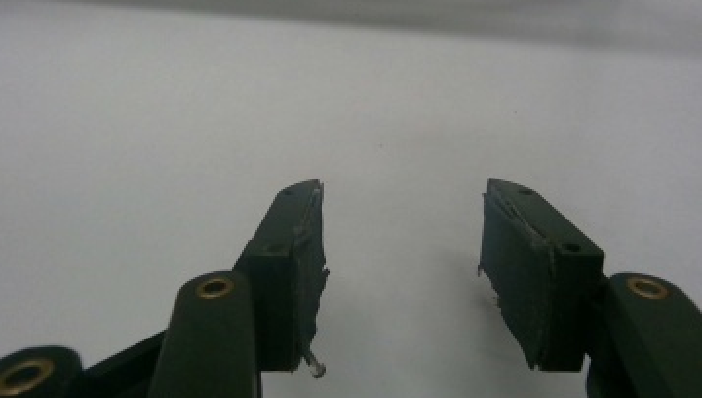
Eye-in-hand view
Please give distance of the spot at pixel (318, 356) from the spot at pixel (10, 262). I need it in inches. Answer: 5.0 in
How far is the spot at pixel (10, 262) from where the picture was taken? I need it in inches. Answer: 6.4 in
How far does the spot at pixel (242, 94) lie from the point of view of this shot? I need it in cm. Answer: 18.9 cm
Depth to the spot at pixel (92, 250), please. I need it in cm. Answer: 15.7 cm
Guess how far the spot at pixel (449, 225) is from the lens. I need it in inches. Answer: 5.2 in
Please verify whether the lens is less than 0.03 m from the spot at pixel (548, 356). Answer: no
